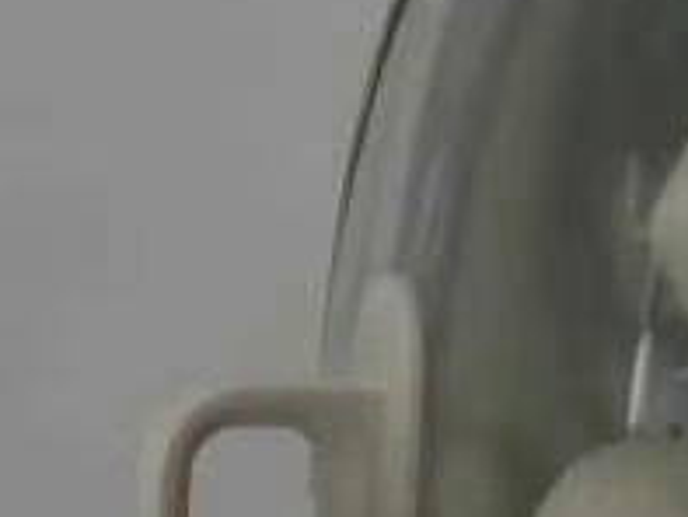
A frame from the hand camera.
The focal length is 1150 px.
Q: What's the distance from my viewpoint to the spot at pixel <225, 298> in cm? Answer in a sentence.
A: It's roughly 48.8 cm from the lens.
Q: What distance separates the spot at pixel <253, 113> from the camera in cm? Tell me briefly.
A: Approximately 49.6 cm.
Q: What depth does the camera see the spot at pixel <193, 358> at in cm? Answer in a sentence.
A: I'd say 48.3 cm.
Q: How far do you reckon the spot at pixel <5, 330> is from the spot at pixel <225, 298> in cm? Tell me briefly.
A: About 9.4 cm apart.
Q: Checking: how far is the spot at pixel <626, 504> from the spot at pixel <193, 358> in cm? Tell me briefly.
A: About 22.8 cm, straight-line.
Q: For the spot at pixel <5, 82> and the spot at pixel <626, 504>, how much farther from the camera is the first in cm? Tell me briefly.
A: 16.7 cm, approximately.
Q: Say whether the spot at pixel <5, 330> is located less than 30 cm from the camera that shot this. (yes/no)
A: no
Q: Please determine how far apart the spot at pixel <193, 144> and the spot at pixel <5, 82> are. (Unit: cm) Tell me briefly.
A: Around 8.3 cm, point to point.
